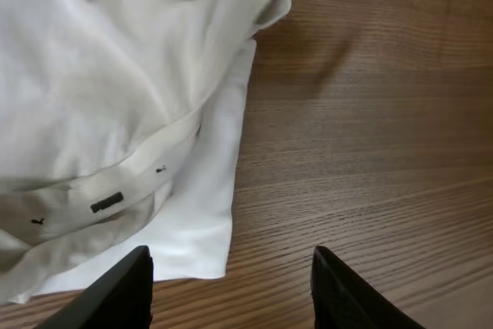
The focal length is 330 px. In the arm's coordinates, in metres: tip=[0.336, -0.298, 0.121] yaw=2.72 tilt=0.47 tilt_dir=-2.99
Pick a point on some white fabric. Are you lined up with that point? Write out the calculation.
White fabric: at (77, 78)
Where the gripper would land: (160, 170)
Gap right in the image ≈ -0.039 m
Gap up in the image ≈ 0.050 m
Image right, in the arm's axes = (cos(yaw), sin(yaw)) = (cos(2.72), sin(2.72)) = (-0.912, 0.409)
Image up, in the arm's axes = (-sin(yaw), cos(yaw)) = (-0.409, -0.912)
Move = gap right × image right + gap up × image up = -0.039 × (-0.912, 0.409) + 0.050 × (-0.409, -0.912) = (0.015, -0.062) m
Target = tip + move = (0.336, -0.298) + (0.015, -0.062) = (0.351, -0.360) m
Length of the move = √(0.015² + (-0.062)²) = 0.064 m
Lined up (within 0.02 m)? 0.064 ≥ 0.02, so no
